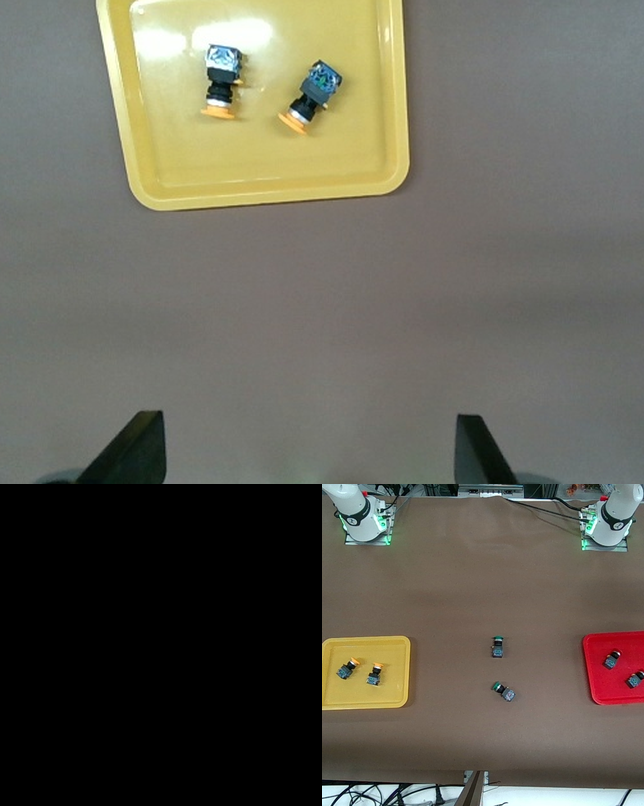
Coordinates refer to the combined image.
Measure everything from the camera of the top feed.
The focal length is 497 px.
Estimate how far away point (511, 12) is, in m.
0.558
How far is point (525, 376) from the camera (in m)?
0.672
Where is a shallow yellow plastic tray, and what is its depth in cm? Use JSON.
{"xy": [382, 75], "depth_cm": 57.8}
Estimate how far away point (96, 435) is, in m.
0.714
